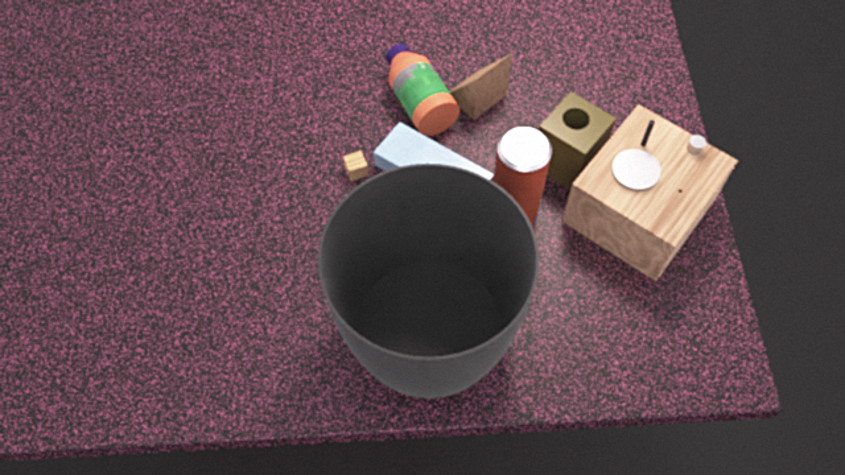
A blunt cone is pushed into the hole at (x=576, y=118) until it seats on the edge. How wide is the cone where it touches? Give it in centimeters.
3 cm

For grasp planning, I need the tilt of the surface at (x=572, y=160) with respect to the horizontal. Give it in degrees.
90°

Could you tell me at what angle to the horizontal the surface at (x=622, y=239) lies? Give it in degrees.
90°

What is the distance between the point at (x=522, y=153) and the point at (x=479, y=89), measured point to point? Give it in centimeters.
17 cm

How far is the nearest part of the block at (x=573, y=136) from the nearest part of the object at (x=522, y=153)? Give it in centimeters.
4 cm

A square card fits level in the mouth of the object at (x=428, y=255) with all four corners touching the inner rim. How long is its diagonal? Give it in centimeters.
19 cm

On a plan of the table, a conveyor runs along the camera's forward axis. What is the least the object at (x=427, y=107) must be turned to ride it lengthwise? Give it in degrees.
26°

